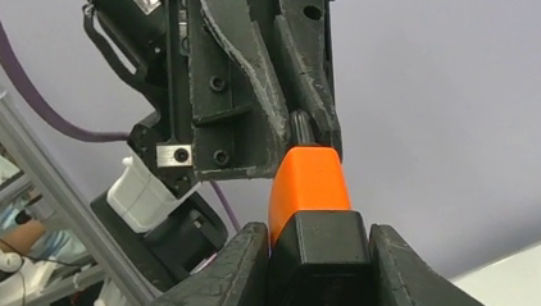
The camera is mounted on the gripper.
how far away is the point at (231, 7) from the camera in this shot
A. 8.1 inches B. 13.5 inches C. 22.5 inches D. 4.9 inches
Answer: A
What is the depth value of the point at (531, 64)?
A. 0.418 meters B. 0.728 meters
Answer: B
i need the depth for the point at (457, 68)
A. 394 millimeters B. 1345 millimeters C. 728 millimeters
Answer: C
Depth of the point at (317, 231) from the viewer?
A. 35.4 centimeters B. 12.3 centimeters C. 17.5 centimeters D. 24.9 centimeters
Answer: B
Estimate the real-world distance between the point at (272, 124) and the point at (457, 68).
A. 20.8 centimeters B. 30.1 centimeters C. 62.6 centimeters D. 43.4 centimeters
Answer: C
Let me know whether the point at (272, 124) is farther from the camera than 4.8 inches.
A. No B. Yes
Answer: B
